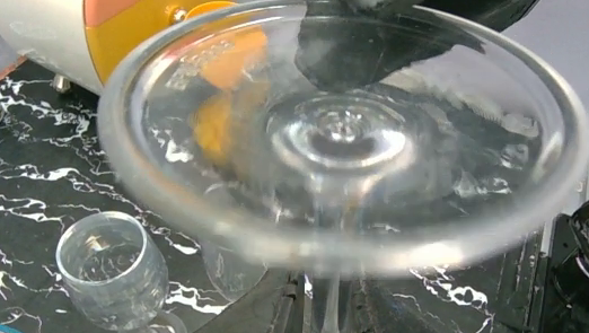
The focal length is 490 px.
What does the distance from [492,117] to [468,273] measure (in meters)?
0.511

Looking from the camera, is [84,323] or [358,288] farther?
[84,323]

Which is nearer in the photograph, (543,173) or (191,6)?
(543,173)

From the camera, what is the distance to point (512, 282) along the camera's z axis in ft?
1.740

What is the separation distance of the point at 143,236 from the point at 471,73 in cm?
29.7

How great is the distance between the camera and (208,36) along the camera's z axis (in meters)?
0.087

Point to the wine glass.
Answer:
[337, 143]

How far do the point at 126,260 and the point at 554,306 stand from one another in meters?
0.439

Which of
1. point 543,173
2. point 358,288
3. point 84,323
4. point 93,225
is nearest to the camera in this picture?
point 543,173

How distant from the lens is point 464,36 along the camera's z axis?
87mm

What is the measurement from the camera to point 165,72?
0.076 m

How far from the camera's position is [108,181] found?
0.597 metres

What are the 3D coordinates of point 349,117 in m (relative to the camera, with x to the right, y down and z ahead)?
(0.009, -0.007, 0.077)

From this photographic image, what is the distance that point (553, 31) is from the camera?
62.2cm

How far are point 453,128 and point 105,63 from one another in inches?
20.46

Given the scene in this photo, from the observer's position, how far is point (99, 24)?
0.502 m

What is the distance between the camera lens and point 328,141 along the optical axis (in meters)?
0.071

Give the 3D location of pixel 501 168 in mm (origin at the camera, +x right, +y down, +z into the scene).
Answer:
(28, 0, 65)
